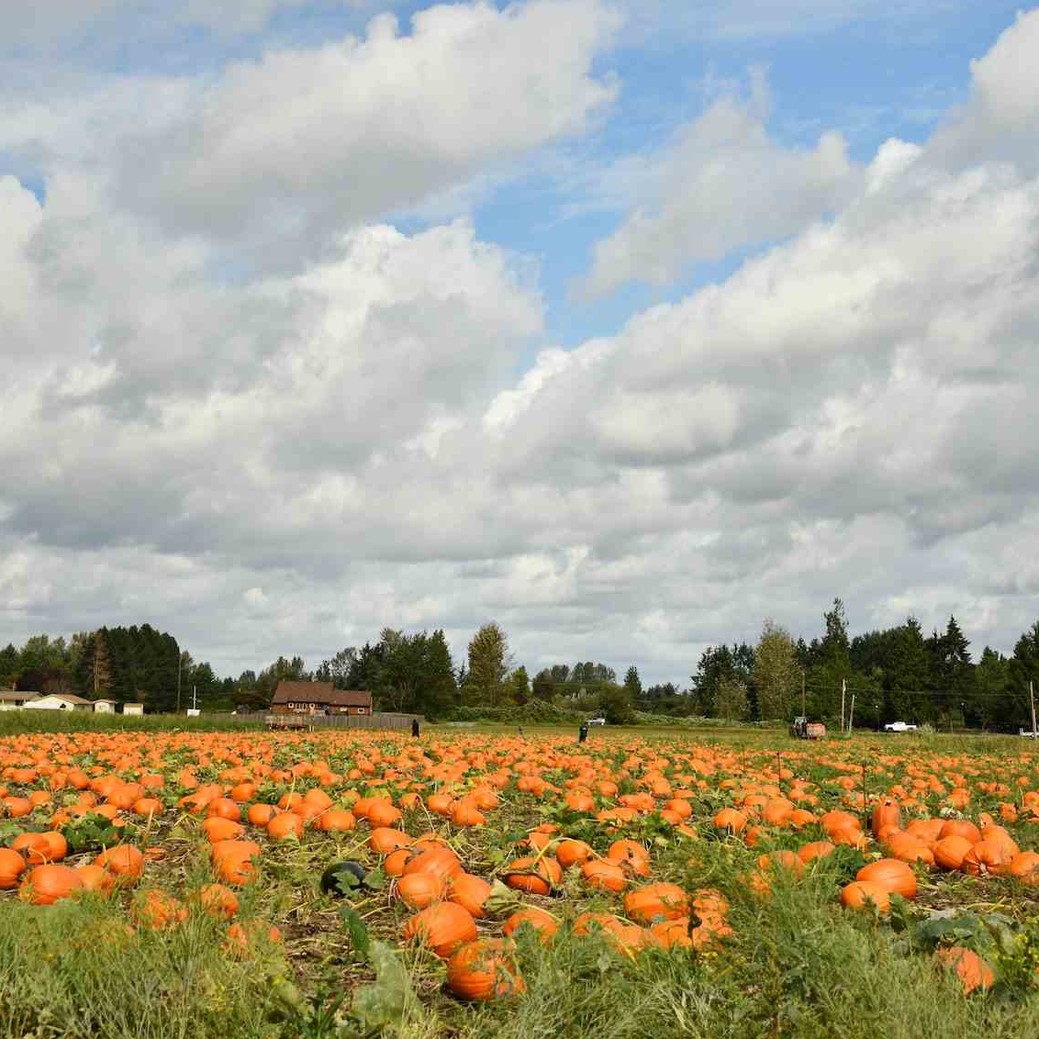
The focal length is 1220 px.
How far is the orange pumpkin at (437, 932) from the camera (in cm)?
629.7
